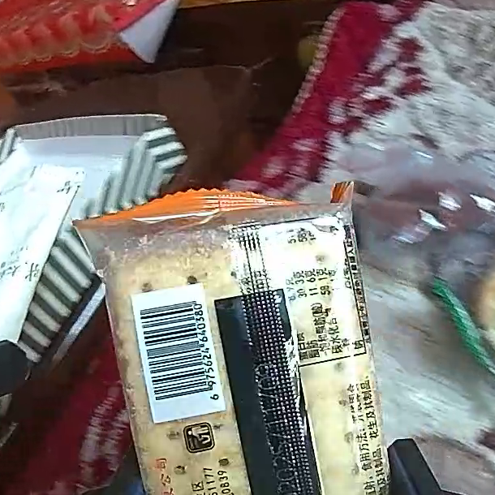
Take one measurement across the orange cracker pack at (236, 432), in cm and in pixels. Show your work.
Physical span ≈ 5.2 cm
Endpoints: (138, 454), (378, 402)
Apparent span = √((378 − 138)² + (454 − 402)²) = 246 px
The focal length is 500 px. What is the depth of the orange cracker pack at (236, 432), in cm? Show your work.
Distance = focal length × physical span / apparent span = 500 × 5.2 / 246 = 10.6 cm
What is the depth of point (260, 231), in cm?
10.3
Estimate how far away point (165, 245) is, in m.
0.100
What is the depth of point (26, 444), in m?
0.273
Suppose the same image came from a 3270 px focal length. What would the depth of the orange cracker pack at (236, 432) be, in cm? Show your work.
Distance = focal length × physical span / apparent span = 3270 × 5.2 / 246 = 69.1 cm
